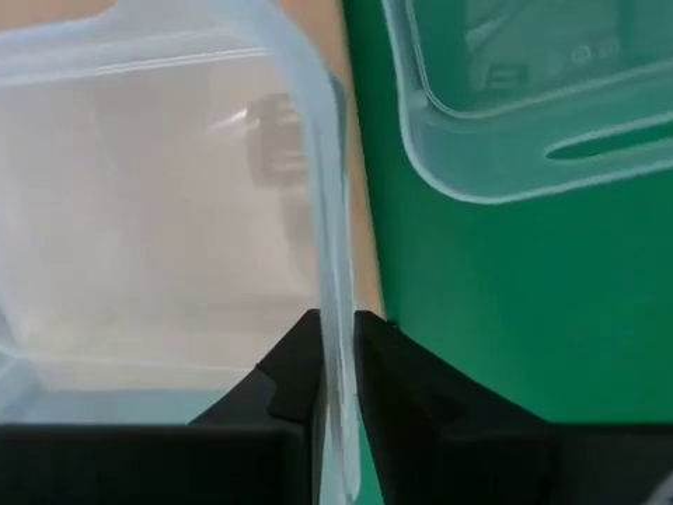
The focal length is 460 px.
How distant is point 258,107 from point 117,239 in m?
0.092

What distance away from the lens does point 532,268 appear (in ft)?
0.738

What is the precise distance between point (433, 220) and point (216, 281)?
0.107 meters

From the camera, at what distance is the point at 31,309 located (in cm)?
22.5

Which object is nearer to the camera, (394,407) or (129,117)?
(394,407)

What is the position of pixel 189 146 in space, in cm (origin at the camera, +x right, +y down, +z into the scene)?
(-6.1, -4.4, 18.5)

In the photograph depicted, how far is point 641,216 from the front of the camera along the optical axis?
0.209 metres

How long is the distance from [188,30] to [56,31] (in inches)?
2.18

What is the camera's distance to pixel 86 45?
172 mm

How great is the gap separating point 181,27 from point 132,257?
0.339 feet

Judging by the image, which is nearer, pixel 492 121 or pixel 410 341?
pixel 410 341

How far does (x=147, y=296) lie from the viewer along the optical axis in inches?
8.45

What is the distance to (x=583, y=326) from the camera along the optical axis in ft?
0.766

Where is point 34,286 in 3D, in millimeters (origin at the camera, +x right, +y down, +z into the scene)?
(-154, 18, 219)

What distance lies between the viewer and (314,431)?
0.221 feet

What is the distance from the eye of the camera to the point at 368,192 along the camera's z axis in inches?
8.67
